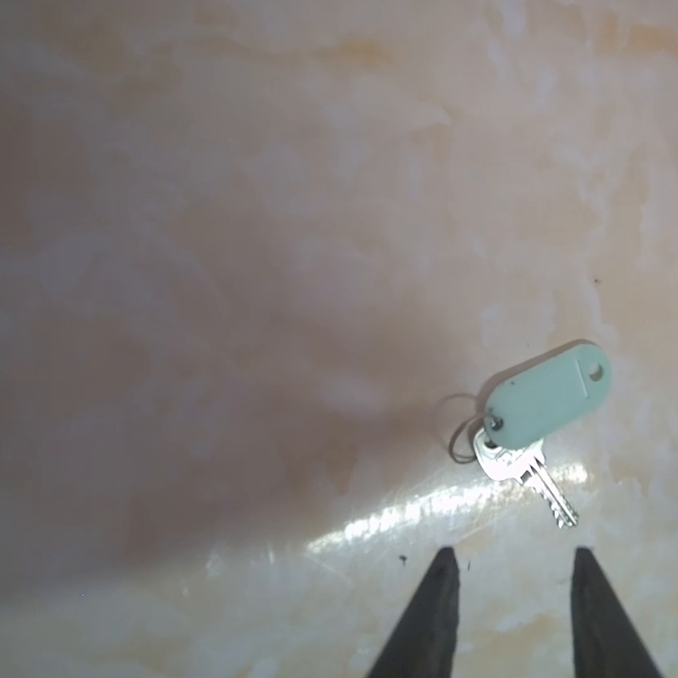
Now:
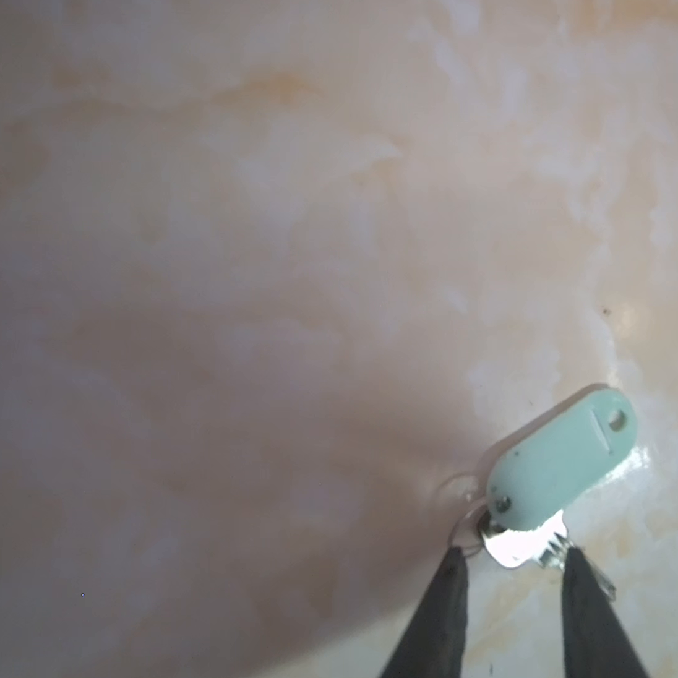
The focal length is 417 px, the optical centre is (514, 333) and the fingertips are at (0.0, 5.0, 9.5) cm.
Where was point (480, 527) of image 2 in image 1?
[474, 440]
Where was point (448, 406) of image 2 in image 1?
[461, 335]
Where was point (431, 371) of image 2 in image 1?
[452, 303]
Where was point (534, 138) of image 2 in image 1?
[556, 129]
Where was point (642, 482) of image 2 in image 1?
[609, 430]
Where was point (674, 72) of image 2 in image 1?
[673, 95]
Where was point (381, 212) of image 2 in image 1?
[430, 166]
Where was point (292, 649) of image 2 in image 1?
[311, 513]
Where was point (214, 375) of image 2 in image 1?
[282, 273]
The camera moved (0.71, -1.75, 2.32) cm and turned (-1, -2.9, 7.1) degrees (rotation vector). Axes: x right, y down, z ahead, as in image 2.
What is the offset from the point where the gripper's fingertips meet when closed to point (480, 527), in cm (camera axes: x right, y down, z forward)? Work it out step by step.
Same point in image 1: (474, 440)
Lens distortion: small
With the camera's turn undone = (474, 440) rotated by (1, 2.9, -7.1) degrees = (508, 435)
Parallax in y = 435 − 527 = -92 px
Pixels from centre = 435 − 333 = 102 px
Depth = (focal length × move down − pixels from centre × move ahead) / parallax = (417 × (-1.75) − 102 × 2.32) / (-92) = (-729.75 − 236.64) / (-92) = -966.39 / (-92) = 10.5 cm
Right of the camera ≈ -0.8 cm
Down from the camera ≈ 4.6 cm
Offset = (right, down, depth) − fingertips = (-0.8, 4.6, 10.5) − (0.0, 5.0, 9.5) = (-0.8, -0.4, 1.0) cm
Between the fingers? maybe
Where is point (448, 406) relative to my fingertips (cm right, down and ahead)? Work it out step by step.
Same point in image 1: (461, 335)
Lens distortion: small
With the camera's turn undone = (461, 335) rotated by (1, 2.9, -7.1) degrees = (482, 333)
Parallax in y = 333 − 406 = -73 px
Pixels from centre = 333 − 333 = 0 px
Depth = (focal length × move down − pixels from centre × move ahead) / parallax = (417 × (-1.75) − 0 × 2.32) / (-73) = (-729.75 − 0) / (-73) = -729.75 / (-73) = 10.0 cm
Right of the camera ≈ -1.6 cm
Down from the camera ≈ 1.6 cm
Offset = (right, down, depth) − fingertips = (-1.6, 1.6, 10.0) − (0.0, 5.0, 9.5) = (-1.6, -3.4, 0.5) cm
Between the fingers? no
